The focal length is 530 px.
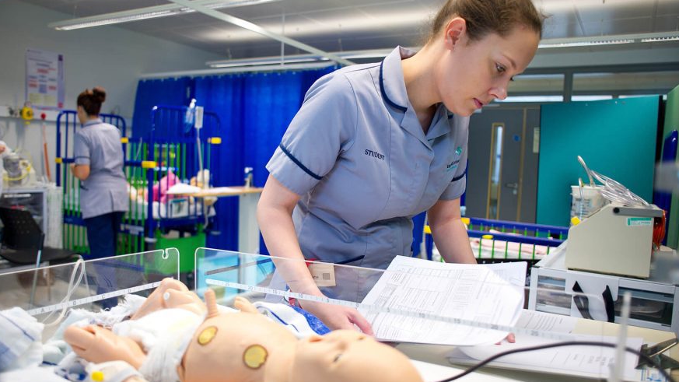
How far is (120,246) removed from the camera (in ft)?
18.9

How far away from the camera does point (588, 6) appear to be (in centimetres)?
593

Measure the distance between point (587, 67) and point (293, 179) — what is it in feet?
24.4

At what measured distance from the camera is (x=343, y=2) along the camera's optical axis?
6.00m

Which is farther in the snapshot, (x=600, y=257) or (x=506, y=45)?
(x=600, y=257)

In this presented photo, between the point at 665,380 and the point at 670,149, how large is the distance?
10.3ft

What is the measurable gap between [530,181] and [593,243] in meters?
5.15

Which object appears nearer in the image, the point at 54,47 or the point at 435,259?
the point at 435,259

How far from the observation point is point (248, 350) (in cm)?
73

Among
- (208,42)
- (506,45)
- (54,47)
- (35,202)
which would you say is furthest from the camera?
(208,42)

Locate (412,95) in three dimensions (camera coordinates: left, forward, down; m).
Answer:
(-0.19, 1.40, -0.25)

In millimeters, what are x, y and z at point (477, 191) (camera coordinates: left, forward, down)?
(-1901, 7371, 11)

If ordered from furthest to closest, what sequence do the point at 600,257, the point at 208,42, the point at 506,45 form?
the point at 208,42 > the point at 600,257 > the point at 506,45

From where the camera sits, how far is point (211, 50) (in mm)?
9186

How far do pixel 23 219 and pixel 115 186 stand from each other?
977mm

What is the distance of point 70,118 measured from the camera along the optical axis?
6.96m

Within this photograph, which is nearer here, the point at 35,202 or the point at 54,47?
the point at 35,202

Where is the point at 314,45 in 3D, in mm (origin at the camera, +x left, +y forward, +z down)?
(396, 8343, -2294)

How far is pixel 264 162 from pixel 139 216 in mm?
1995

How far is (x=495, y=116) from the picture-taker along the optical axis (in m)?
7.26

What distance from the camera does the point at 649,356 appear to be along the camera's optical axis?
928mm

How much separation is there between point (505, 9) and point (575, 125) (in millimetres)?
4926

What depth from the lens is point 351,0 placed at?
5898 mm
